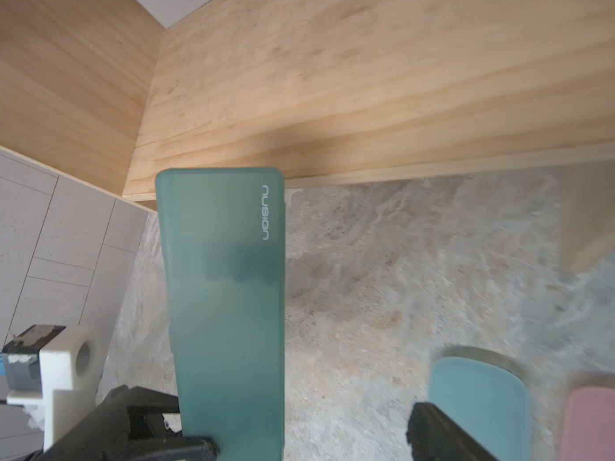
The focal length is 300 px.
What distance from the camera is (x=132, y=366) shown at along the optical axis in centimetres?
55.5

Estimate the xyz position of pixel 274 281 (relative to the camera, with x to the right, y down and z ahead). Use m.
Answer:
(-0.020, 0.028, 0.170)

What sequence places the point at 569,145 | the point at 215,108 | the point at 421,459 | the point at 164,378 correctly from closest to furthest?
1. the point at 421,459
2. the point at 569,145
3. the point at 215,108
4. the point at 164,378

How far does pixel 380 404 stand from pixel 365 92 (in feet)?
0.969

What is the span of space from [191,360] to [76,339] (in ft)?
0.283

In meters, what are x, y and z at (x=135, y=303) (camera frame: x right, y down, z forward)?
(-0.381, 0.150, 0.604)

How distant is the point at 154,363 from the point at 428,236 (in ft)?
1.683

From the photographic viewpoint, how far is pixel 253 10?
268mm

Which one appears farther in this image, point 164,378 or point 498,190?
point 164,378

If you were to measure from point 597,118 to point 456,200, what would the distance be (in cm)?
23.3

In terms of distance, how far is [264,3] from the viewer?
0.262 meters

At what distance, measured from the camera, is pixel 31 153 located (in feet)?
0.771

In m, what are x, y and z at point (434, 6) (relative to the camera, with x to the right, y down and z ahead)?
(0.068, -0.116, 0.181)

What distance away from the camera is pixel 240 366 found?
0.185m

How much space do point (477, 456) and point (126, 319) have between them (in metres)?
0.700

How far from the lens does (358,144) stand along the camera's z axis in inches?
7.13

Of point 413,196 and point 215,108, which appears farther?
point 413,196

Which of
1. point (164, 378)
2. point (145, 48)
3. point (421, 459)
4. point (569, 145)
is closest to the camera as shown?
point (421, 459)

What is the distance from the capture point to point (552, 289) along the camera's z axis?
29.7cm

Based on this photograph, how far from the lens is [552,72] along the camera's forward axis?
13.9cm

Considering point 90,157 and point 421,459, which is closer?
point 421,459

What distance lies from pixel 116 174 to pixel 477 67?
1.060ft

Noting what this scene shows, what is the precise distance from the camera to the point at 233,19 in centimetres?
28.1
